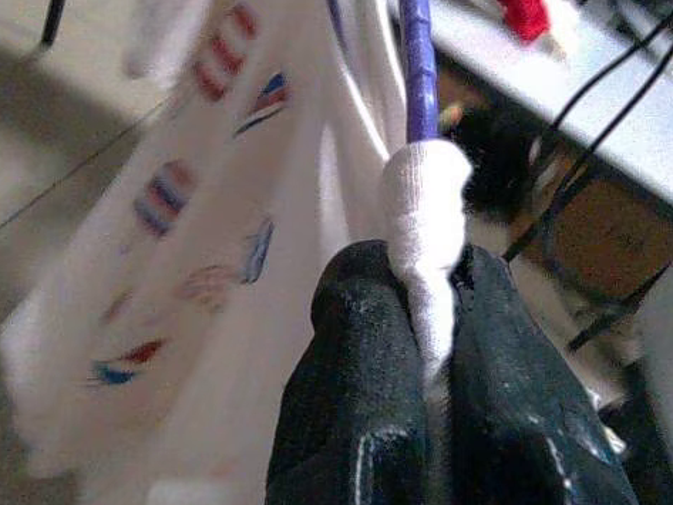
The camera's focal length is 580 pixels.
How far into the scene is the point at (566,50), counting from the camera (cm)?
About 76.0 cm.
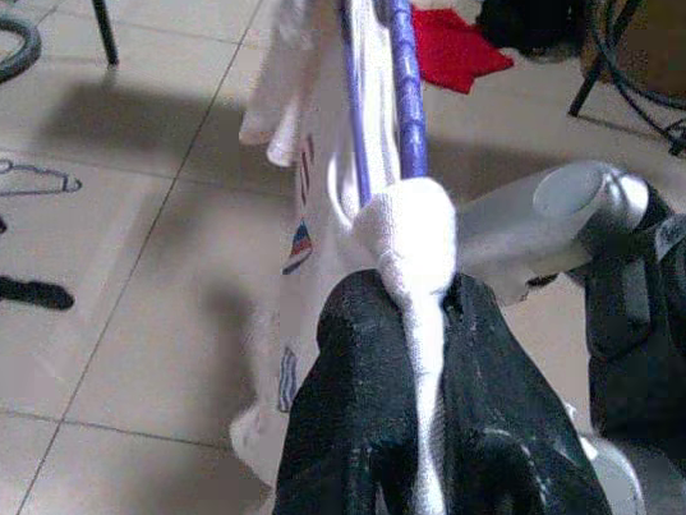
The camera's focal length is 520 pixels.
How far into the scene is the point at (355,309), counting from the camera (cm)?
About 7.3 cm.
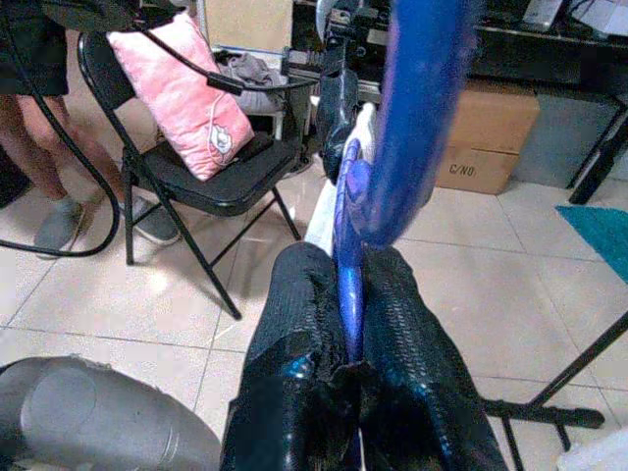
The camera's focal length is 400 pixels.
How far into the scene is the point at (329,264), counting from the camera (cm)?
About 8.0 cm.
